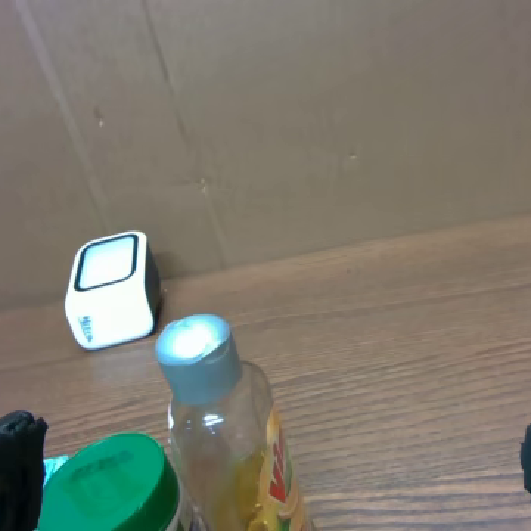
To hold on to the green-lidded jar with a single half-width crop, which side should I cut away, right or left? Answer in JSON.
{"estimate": "right"}
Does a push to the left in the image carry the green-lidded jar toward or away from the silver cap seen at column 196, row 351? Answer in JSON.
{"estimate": "away from"}
